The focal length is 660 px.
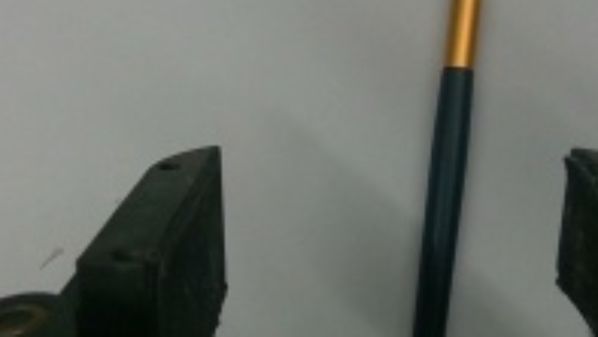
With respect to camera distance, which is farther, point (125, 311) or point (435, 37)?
point (435, 37)

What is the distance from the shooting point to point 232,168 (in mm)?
153

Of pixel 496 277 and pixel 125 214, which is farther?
pixel 496 277

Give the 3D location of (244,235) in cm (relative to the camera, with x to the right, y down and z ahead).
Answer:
(-1.2, 1.5, 15.0)

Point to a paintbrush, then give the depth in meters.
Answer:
(441, 232), 0.144 meters

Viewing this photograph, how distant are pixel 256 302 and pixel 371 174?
0.126ft

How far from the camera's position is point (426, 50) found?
15.3cm

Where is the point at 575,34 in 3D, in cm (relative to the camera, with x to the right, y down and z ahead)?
(6.5, -3.2, 15.1)

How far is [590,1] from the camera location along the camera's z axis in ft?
0.499

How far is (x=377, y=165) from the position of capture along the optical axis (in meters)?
0.150

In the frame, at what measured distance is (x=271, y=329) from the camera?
0.479ft

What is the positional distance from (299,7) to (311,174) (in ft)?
0.133

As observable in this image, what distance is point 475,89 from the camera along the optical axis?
0.494ft

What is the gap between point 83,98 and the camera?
0.158m

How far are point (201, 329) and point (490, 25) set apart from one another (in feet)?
0.343

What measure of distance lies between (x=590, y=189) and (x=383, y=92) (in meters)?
0.070

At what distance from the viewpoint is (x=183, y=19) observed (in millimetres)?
159
